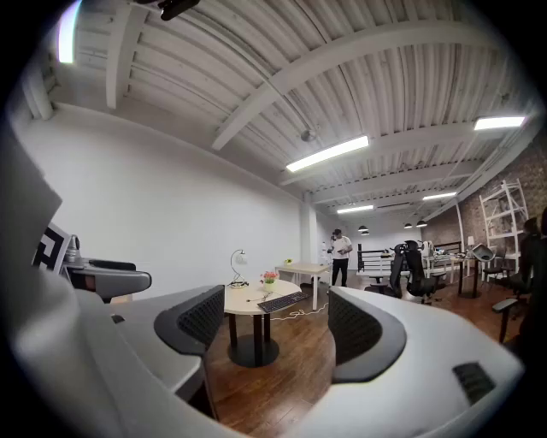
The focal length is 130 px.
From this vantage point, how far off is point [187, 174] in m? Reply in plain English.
The distance between the lens and point [187, 174] is 1.57 metres.
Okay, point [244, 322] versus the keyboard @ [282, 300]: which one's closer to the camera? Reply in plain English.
From the camera's viewpoint, the closer of point [244, 322] and the keyboard @ [282, 300] is the keyboard @ [282, 300].
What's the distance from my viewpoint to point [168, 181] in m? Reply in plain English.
From the viewpoint of this photo, point [168, 181] is 1.37 metres away.
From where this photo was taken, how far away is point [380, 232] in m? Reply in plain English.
The distance between the lens and point [380, 232] is 5.01 metres.
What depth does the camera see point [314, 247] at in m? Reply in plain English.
Measured from the camera, point [314, 247] is 3.86 metres away.
